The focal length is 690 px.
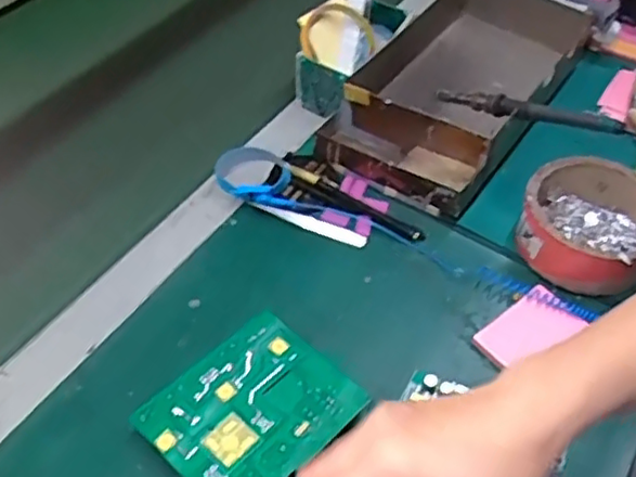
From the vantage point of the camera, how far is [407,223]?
0.636 meters

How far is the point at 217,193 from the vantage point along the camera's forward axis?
0.654m

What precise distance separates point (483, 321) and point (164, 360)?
26.4 centimetres

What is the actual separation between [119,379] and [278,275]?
156mm

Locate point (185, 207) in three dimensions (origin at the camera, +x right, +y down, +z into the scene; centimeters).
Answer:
(-12.4, -2.9, 64.9)

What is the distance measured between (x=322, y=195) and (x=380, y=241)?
0.073 metres

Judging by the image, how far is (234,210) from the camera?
25.19 inches

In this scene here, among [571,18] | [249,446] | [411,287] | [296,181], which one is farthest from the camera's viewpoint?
[571,18]

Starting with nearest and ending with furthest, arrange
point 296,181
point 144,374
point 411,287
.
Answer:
1. point 144,374
2. point 411,287
3. point 296,181

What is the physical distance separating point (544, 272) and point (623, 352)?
0.312m

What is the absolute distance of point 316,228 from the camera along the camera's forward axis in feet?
2.070

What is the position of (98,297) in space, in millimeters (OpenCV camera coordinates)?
(-184, 50, 585)

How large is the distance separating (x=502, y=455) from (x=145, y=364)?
34.9cm

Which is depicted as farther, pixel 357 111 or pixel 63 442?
pixel 357 111

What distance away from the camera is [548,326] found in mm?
563

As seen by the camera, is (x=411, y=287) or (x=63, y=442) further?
(x=411, y=287)

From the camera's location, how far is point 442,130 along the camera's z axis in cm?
63.7

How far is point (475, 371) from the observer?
548mm

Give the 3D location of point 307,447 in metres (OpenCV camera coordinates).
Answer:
(-0.007, 0.144, 0.475)

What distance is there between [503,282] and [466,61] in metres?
0.331

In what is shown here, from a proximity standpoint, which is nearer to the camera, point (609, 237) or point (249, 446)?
point (249, 446)

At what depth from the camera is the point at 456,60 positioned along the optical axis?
802 millimetres

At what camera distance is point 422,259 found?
617 millimetres
